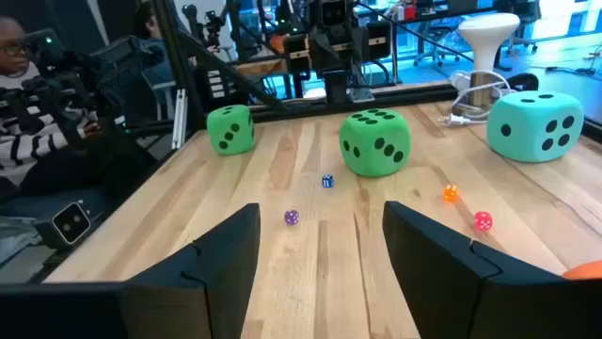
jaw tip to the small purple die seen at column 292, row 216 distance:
0.272 metres
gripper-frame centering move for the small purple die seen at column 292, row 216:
0.021 metres left, then 0.133 metres down
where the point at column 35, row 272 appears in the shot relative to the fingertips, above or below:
below
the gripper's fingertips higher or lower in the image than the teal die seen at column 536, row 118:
lower
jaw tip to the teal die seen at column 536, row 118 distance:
0.412 metres
